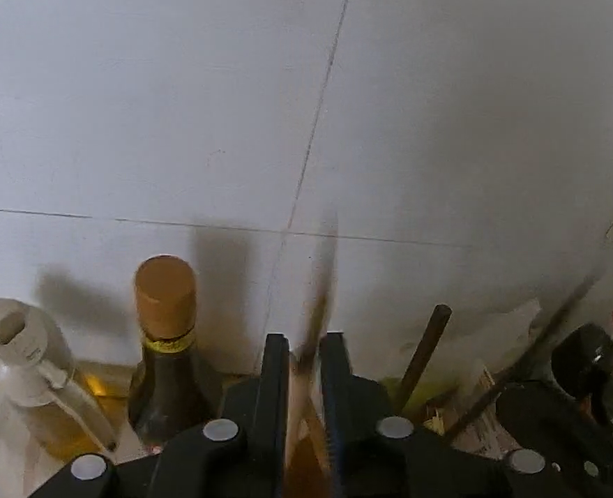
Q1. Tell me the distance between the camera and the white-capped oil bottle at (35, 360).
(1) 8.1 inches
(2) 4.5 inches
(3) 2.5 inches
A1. 1

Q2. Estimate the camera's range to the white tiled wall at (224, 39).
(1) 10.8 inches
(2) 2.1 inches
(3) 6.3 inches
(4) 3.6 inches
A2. 3

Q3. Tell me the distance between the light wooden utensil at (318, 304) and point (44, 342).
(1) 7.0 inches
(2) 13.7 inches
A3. 1

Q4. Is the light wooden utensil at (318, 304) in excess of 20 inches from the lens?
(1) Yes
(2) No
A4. 2

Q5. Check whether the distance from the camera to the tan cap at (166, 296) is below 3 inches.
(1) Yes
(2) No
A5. 2

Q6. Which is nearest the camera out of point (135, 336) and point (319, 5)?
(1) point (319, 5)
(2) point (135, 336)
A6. 1

